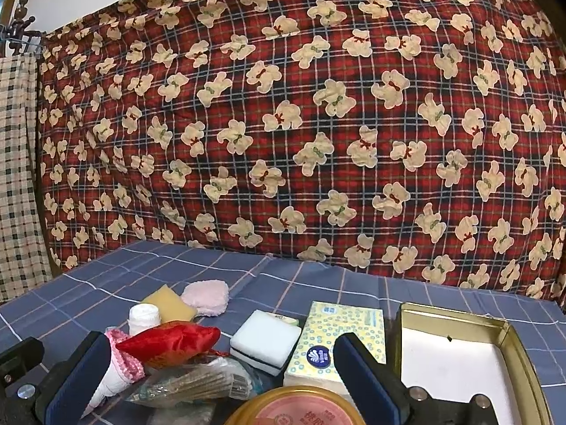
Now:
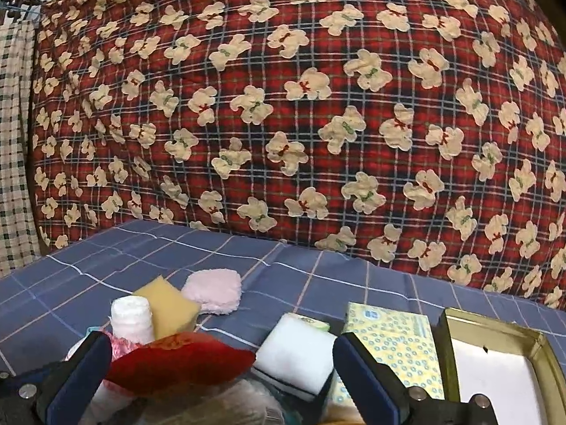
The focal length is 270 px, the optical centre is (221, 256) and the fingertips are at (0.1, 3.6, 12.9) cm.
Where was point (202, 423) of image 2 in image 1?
[187, 387]
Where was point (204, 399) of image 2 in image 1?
[190, 369]
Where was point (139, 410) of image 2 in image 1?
[143, 379]
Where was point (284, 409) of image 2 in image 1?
[252, 378]
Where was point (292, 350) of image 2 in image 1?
[259, 336]
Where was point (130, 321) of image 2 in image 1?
[145, 324]
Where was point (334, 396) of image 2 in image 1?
[289, 368]
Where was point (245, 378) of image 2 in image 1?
[223, 356]
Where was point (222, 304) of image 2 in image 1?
[212, 307]
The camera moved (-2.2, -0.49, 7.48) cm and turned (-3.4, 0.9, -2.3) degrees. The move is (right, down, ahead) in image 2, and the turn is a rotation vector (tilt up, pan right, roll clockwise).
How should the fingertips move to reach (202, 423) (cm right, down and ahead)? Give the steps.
Match in image 1: (187, 387)
Lens distortion: too large to triangulate
Depth by eye ≈ 13.7 cm
Right of the camera ≈ -1.1 cm
Down from the camera ≈ 9.8 cm
Offset = (right, down, depth) − fingertips = (-1.1, 9.8, 13.7) − (0.1, 3.6, 12.9) = (-1.2, 6.2, 0.8) cm
Between the fingers? no
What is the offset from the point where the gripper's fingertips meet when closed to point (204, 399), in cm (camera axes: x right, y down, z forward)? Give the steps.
Match in image 1: (190, 369)
Lens distortion: too large to triangulate
Depth by eye ≈ 14.9 cm
Right of the camera ≈ -1.0 cm
Down from the camera ≈ 8.8 cm
Offset = (right, down, depth) − fingertips = (-1.0, 8.8, 14.9) − (0.1, 3.6, 12.9) = (-1.1, 5.2, 2.0) cm
Between the fingers? no
